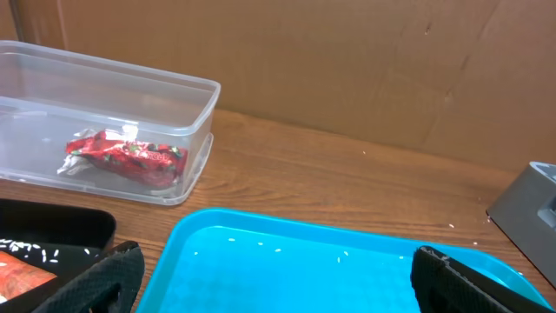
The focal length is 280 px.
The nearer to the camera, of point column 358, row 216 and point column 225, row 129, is point column 358, row 216.
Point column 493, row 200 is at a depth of 20.4 inches.
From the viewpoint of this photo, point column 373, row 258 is 13.0 inches away.
